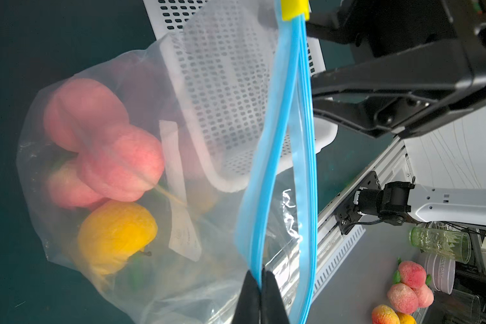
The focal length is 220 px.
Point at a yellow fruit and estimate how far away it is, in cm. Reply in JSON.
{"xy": [119, 228], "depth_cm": 25.1}
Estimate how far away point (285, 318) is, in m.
0.068
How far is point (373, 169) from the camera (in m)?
0.633
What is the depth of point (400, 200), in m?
0.462
